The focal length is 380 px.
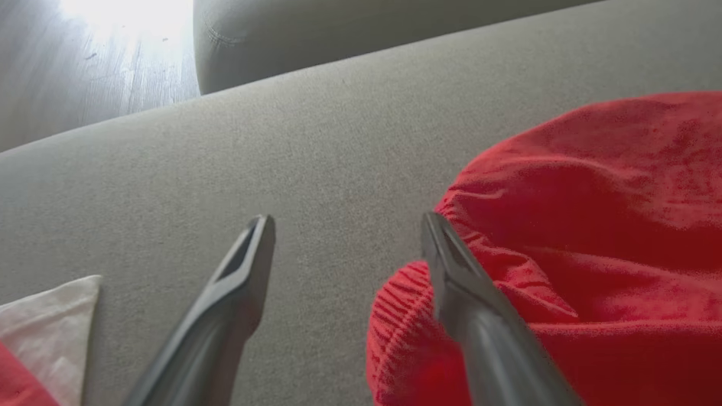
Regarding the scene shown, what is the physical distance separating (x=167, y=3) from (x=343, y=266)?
4.489ft

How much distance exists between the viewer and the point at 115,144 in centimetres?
25.7

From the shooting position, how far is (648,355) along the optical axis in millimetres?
113

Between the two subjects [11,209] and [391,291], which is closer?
[391,291]

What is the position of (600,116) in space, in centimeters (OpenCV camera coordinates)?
(11.9, -4.3, 18.6)

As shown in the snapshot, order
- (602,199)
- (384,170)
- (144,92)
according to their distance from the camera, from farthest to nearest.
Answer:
(144,92)
(384,170)
(602,199)

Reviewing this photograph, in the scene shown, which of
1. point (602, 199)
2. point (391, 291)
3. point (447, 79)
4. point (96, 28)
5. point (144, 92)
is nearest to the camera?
point (391, 291)

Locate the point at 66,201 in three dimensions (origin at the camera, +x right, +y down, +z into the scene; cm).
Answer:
(-18.6, 0.0, 22.4)

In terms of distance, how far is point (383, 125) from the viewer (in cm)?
23.6

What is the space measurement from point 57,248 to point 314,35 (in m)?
0.33

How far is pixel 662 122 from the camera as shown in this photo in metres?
0.18

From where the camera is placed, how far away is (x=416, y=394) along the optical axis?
0.370 ft

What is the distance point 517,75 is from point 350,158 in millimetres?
136

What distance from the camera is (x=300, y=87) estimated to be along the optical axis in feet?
0.93

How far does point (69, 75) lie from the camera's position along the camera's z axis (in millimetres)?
961

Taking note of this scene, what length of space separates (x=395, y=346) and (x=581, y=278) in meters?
0.08

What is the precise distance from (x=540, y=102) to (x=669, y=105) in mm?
67

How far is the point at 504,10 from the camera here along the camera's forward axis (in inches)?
18.08

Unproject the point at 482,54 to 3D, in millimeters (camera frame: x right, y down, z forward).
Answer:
(94, -114, 282)

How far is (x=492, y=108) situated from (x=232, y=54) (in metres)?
0.32

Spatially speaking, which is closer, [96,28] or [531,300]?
[531,300]

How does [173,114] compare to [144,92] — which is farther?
[144,92]

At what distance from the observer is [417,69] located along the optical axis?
0.917 feet
